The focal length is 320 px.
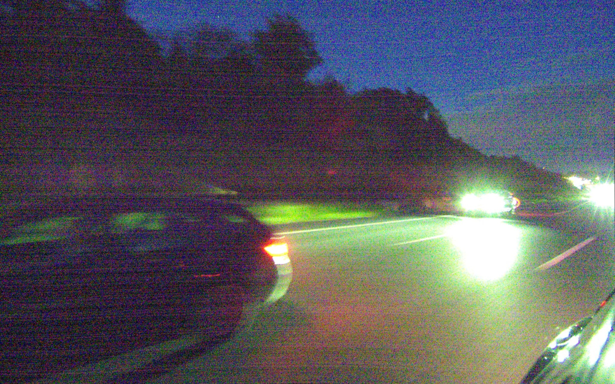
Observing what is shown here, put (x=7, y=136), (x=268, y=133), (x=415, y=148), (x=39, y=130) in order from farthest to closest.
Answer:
1. (x=415, y=148)
2. (x=268, y=133)
3. (x=39, y=130)
4. (x=7, y=136)

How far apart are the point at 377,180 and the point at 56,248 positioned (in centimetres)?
2720

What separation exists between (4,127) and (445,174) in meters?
40.4

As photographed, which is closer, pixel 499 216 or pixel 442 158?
pixel 499 216

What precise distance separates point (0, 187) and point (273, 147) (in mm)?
16359

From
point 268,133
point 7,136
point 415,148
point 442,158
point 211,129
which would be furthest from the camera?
point 415,148

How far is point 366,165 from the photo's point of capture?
105 feet

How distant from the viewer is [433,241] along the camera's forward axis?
31.1 ft

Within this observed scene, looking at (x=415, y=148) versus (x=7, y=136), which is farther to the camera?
(x=415, y=148)

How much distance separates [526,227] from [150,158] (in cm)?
1805

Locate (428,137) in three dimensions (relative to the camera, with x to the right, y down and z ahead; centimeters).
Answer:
(2418, -950, 6128)

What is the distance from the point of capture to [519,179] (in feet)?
216

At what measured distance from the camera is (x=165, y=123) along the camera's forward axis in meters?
27.7

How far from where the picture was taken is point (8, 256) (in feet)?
8.59

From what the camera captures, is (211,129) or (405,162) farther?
(405,162)

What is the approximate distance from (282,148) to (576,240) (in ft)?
65.2

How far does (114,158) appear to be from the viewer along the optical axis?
15.9 meters

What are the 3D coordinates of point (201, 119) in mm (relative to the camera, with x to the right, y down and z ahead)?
(-7723, -5007, 24101)

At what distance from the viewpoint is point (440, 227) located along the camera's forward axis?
13.0 metres

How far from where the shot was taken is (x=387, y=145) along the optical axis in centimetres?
3879

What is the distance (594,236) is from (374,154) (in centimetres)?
2974

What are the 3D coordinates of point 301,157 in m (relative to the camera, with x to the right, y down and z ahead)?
(-0.15, -2.42, 25.85)

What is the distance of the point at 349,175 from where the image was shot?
2676 cm
